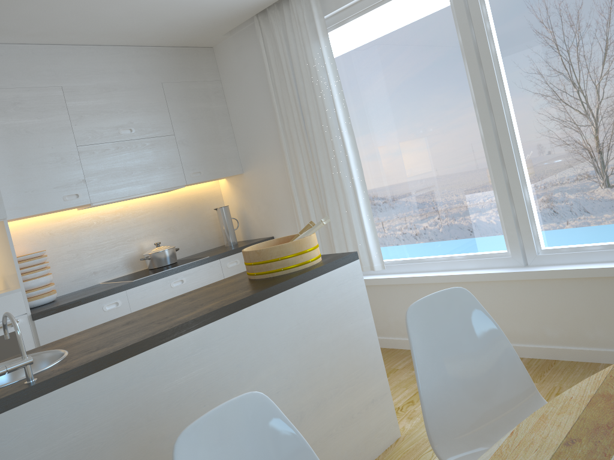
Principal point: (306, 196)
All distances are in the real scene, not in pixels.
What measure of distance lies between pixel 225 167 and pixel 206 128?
1.21 ft

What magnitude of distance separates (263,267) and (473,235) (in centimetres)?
158

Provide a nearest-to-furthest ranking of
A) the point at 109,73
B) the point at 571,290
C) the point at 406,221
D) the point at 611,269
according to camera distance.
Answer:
the point at 611,269
the point at 571,290
the point at 406,221
the point at 109,73

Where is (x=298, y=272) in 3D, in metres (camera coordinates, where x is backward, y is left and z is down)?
(-2.41, 0.04, 0.34)

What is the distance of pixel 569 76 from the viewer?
2842 mm

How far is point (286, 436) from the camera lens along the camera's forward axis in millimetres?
1238

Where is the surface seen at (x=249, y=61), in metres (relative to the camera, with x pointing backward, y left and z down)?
(-4.42, 0.48, -1.12)

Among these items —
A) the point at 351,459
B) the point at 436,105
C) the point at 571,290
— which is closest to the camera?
the point at 351,459

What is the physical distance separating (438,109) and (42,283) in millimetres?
2865

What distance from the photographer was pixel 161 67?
4321 millimetres

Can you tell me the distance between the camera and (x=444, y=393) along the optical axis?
1.59 meters

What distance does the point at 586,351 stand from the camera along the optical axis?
2947 mm

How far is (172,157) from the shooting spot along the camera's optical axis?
4.27 metres

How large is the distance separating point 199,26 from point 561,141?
2.71m

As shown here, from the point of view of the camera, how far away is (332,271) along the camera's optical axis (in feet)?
8.13

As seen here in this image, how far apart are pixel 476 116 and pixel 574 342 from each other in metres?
1.42

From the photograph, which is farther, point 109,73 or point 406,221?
point 109,73

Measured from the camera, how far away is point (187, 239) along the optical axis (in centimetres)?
470

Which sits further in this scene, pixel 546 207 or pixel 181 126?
pixel 181 126

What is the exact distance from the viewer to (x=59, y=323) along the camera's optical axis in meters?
3.31

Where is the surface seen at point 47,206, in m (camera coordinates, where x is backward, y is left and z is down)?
(-3.55, 1.74, 0.07)

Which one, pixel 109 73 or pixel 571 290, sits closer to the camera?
pixel 571 290

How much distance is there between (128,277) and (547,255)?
2.94 m
